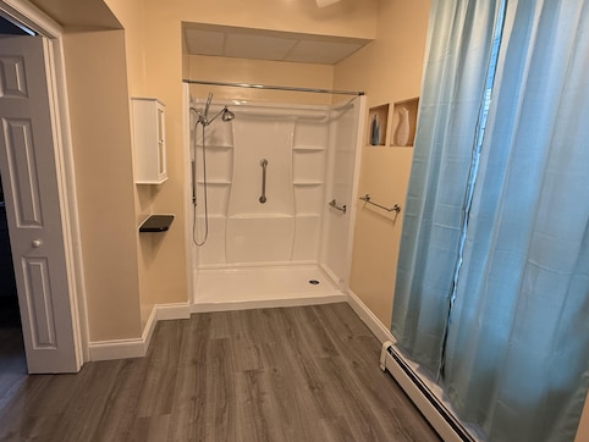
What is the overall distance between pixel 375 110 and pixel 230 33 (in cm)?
131

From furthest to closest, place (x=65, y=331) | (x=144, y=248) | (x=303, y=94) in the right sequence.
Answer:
(x=303, y=94) → (x=144, y=248) → (x=65, y=331)

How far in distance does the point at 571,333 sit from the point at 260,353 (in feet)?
5.59

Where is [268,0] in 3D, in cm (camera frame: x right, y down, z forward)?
(-20, -158, 214)

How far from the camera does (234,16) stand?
82.8 inches

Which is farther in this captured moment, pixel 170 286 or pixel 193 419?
pixel 170 286

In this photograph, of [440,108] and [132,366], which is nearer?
[440,108]

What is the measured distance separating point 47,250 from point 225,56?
2462 mm

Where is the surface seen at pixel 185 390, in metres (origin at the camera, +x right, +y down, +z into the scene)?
(-0.67, 1.02, 1.84)

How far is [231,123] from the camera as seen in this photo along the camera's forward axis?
3335mm

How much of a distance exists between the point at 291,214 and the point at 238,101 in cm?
143

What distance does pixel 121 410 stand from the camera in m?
1.66

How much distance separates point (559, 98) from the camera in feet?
3.63

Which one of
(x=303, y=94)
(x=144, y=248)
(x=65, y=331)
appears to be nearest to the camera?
(x=65, y=331)

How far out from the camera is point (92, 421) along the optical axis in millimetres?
1577

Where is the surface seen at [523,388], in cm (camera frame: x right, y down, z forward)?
(86, 64, 125)

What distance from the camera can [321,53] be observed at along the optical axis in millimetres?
2908

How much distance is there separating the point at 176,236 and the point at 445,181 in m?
1.92

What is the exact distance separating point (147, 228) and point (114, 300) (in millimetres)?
515

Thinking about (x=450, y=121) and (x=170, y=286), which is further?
(x=170, y=286)

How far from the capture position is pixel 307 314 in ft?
9.16

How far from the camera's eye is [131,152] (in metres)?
1.77

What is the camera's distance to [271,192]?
367 cm
